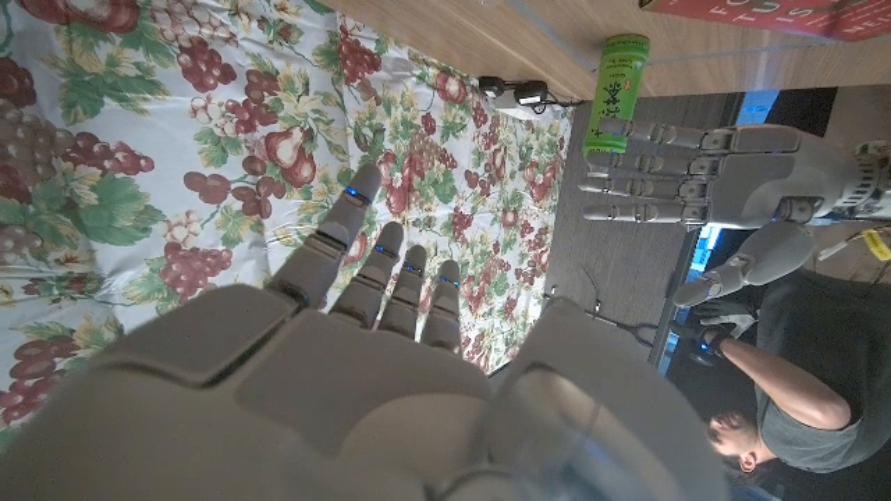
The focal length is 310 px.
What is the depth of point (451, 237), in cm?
79.9
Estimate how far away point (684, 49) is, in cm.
48.0
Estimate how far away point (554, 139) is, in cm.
101.7
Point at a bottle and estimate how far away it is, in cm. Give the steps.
Pixel: (611, 96)
Edge pixels: (596, 91), (634, 99)
Size in the image = √((634 − 596)² + (99 − 91)²) = 39 px
Physical size ≈ 5.7 cm
Distance from the camera = focal length × physical size ÷ size in the image = 310 × 5.7 ÷ 39 = 45.3 cm
